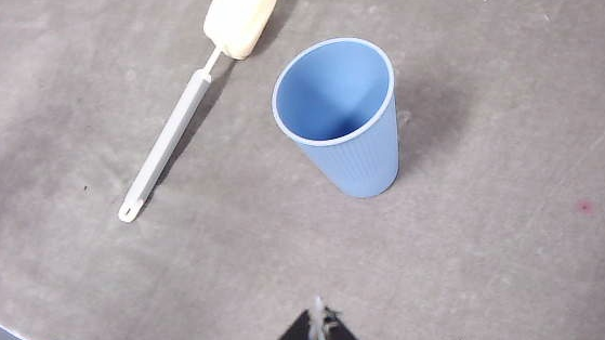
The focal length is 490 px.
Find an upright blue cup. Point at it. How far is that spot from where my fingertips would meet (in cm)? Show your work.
Where the fingertips would meet: at (317, 322), depth ≈ 13.4 cm
Upright blue cup: at (343, 116), depth ≈ 39.4 cm
Forward = object depth − fingertip depth = 39.4 − 13.4 = 26.0 cm
Right of the fingertips ≈ 2.1 cm
Down from the fingertips ≈ -11.6 cm
Distance = √(forward² + right² + down²) = √(26.0² + 2.1² + (-11.6)²) = 28.5 cm
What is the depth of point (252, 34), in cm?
47.6
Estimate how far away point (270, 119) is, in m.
0.463
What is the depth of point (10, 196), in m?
0.524
